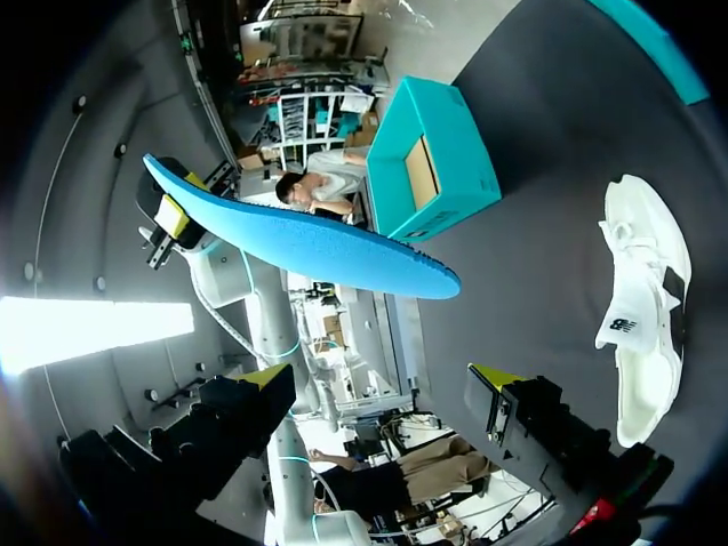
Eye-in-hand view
less depth (the insole at <308, 243> vs pixel <341, 409>) - the insole at <308, 243>
lens-to-pixel <487, 102> distance - 34 cm
pixel <312, 105> camera depth - 292 cm
the insole at <308, 243> → pixel <421, 471> length - 144 cm
pixel <222, 102> depth (from camera) - 263 cm
